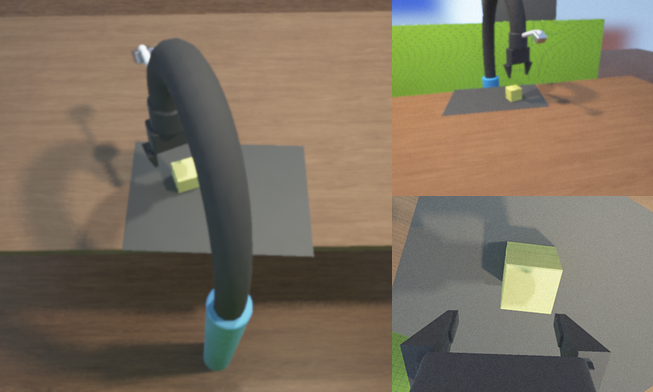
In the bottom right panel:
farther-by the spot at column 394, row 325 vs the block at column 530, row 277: 9.7 cm
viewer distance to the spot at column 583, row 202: 24.8 cm
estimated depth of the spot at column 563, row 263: 28.5 cm
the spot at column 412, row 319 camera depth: 32.6 cm
